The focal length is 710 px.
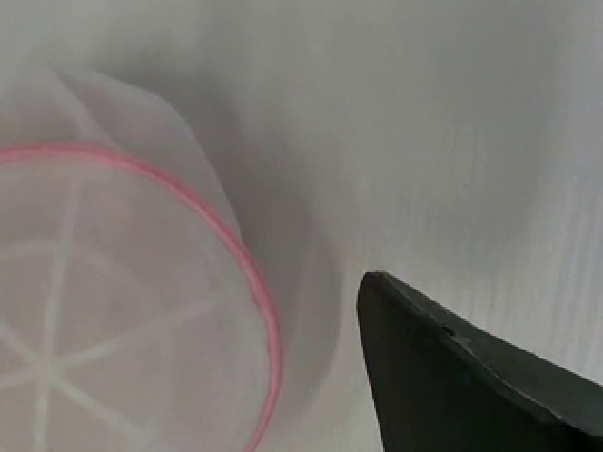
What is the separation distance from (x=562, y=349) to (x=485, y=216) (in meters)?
0.052

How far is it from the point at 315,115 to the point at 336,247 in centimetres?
5.4

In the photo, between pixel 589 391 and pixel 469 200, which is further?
pixel 469 200

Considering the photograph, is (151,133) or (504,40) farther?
(151,133)

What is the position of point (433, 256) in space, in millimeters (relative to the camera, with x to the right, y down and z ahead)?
(48, 11, 279)

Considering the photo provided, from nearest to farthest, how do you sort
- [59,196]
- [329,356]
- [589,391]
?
[589,391], [59,196], [329,356]

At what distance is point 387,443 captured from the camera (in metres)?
0.137

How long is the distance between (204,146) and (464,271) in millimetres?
120

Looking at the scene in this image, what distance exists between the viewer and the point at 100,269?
246 millimetres

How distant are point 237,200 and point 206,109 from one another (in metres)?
0.043

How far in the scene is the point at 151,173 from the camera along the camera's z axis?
0.251 m

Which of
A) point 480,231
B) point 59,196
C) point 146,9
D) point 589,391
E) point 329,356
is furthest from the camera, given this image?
point 146,9

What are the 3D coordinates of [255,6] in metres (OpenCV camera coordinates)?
(-0.020, -0.093, 0.298)

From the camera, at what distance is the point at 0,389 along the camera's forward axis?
248 mm

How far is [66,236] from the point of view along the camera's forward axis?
24.6 centimetres

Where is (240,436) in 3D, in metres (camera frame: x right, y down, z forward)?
(-0.023, 0.078, 0.267)

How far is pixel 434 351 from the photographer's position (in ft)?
0.366

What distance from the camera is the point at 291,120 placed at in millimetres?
296

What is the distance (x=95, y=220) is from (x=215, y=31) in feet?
0.355

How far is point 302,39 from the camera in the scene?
29.1cm

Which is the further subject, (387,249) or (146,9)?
(146,9)

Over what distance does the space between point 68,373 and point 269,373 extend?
0.246 ft

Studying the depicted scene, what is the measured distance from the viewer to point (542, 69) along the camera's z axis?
10.20 inches
